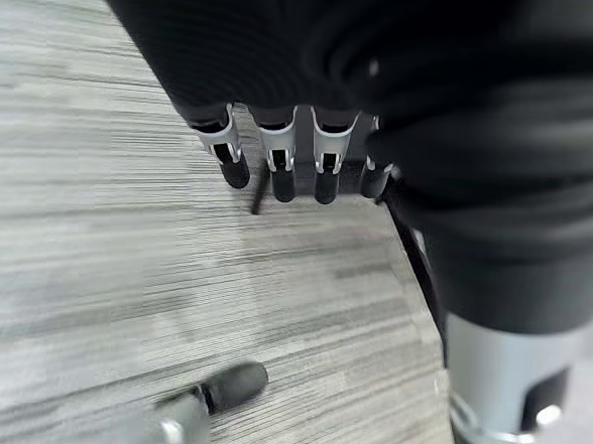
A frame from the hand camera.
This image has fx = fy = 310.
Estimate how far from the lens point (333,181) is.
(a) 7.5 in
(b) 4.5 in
(a) 7.5 in
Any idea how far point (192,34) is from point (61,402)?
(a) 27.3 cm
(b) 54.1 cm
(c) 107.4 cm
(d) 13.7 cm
(b) 54.1 cm
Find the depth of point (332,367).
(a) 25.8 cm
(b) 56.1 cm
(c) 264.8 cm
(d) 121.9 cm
(b) 56.1 cm
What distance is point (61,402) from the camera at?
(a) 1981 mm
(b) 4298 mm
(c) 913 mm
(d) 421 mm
(d) 421 mm
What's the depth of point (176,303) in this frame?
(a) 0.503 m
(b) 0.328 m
(a) 0.503 m
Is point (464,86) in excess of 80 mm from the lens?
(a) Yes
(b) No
(b) No
